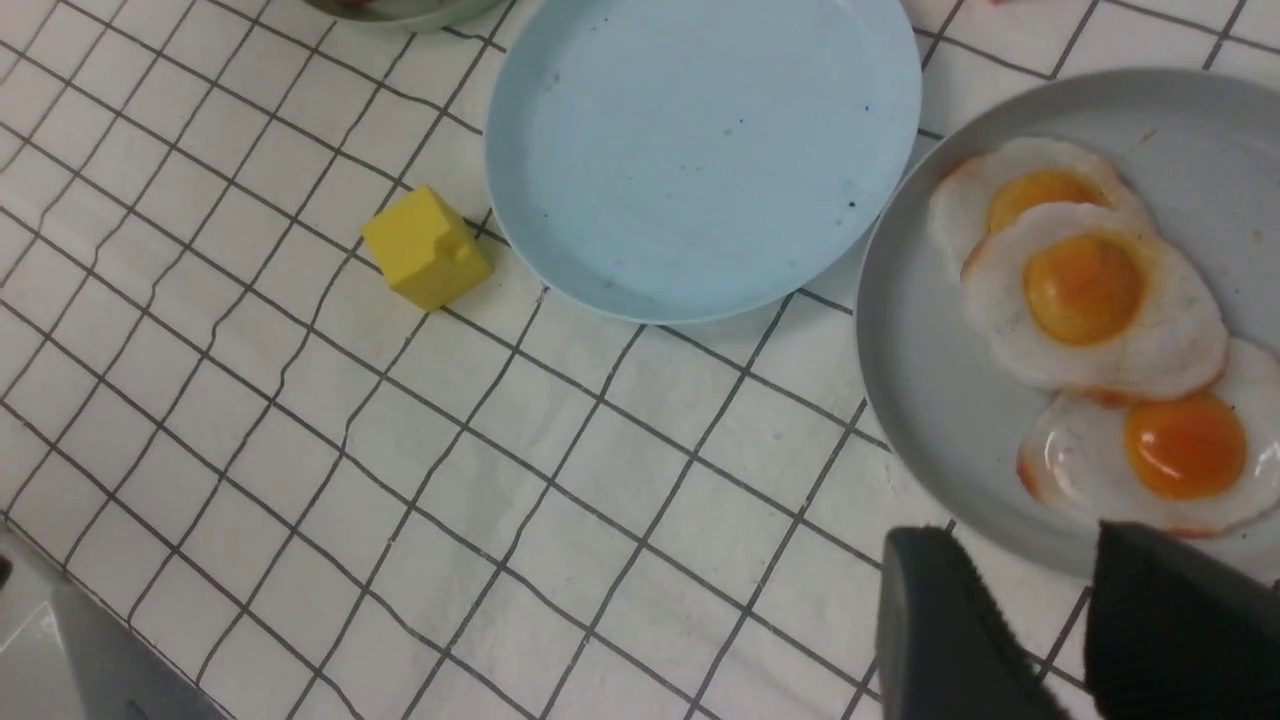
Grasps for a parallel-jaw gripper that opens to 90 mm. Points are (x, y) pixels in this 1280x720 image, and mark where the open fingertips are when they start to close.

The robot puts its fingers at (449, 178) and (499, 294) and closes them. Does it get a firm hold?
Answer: Yes

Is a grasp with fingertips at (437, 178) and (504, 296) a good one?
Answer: Yes

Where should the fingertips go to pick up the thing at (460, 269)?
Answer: [[386, 291], [494, 219]]

